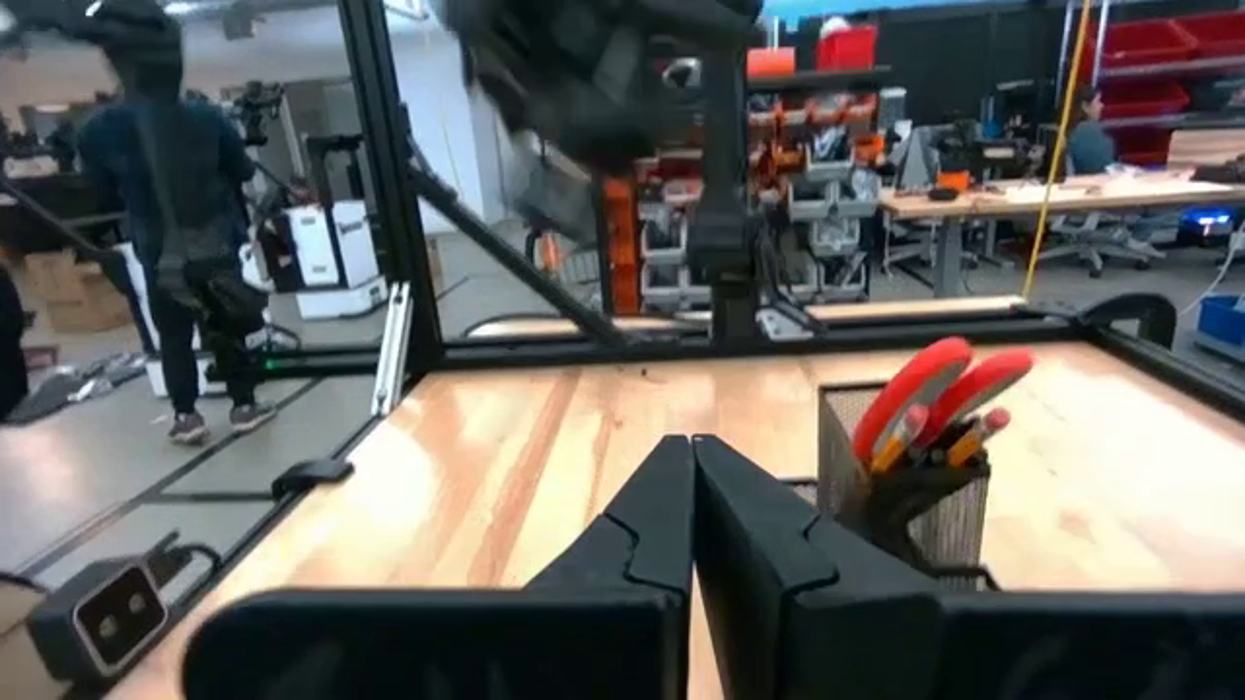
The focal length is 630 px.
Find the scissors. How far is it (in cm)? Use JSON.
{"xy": [936, 368], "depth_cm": 23.6}
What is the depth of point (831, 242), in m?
2.15
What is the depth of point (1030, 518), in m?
0.39
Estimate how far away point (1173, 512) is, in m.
0.38
